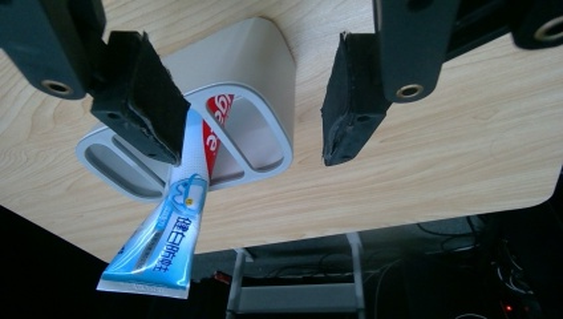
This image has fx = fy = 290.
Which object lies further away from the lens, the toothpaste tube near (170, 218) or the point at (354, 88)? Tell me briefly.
The more distant is the toothpaste tube near (170, 218).
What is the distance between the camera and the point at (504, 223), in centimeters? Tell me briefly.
Somewhere near 124.8cm.
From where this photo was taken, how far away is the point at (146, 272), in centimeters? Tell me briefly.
Somewhere near 19.1cm.
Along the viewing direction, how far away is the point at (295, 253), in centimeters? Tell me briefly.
I'd estimate 188.6cm.
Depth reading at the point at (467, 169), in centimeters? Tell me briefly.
Estimated at 33.7cm.
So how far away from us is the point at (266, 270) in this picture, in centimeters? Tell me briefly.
211.9cm.
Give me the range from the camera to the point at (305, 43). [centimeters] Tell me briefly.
Roughly 24.9cm from the viewpoint.
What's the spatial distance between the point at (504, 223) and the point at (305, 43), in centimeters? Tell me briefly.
About 143.1cm apart.
